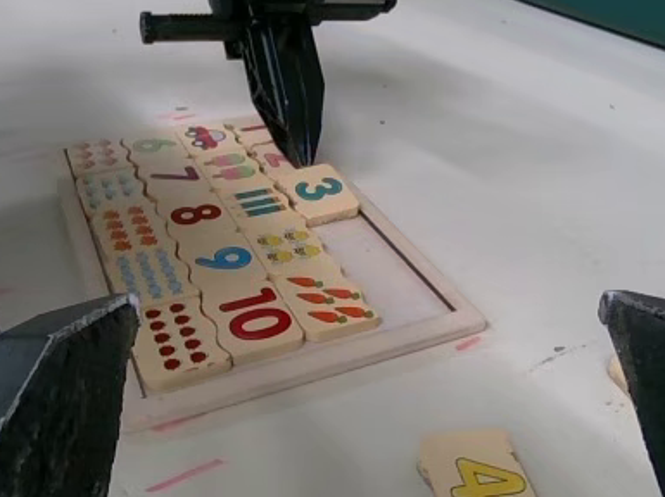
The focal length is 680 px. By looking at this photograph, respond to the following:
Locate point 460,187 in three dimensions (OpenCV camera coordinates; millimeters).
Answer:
(61, -29, 327)

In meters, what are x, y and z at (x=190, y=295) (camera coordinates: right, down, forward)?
(-0.051, 0.017, 0.241)

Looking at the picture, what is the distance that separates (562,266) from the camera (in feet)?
0.906

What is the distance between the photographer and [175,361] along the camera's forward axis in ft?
0.699

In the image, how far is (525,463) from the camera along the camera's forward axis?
0.634 feet

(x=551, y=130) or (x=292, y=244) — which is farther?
(x=551, y=130)

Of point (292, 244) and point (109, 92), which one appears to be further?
point (109, 92)

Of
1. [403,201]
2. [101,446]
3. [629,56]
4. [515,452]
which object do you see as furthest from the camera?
[629,56]

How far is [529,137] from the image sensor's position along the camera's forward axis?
37.7cm

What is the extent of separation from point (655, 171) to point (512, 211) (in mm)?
95

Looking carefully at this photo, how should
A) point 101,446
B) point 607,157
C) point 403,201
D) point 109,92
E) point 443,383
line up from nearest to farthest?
point 101,446
point 443,383
point 403,201
point 607,157
point 109,92

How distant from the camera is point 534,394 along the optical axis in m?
0.216

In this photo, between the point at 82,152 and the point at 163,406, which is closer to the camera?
the point at 163,406

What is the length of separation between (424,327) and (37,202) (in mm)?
183

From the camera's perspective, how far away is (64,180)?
31.4 centimetres

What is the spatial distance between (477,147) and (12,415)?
328 millimetres

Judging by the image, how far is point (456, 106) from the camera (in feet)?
1.347

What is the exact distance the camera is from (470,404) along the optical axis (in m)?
0.211

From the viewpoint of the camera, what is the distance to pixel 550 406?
21.2cm

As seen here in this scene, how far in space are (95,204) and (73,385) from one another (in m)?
0.230

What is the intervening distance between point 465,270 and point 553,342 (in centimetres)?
4.8

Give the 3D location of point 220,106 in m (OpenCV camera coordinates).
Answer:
(-0.067, -0.084, 0.399)

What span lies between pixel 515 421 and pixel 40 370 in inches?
6.60
